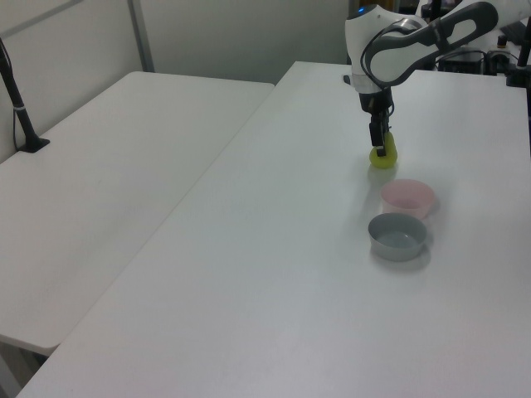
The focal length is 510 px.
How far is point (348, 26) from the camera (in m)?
1.094
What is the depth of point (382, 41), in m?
0.995
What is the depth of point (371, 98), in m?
1.175
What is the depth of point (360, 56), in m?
1.112
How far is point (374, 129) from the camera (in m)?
1.185
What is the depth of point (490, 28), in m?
0.906
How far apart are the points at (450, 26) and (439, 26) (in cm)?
1.9
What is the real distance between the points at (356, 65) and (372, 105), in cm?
10.4
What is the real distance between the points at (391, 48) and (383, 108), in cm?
21.8
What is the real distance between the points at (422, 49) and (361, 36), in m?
0.167
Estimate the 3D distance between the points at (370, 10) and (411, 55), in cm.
16.9
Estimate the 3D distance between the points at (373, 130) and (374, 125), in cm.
1.3
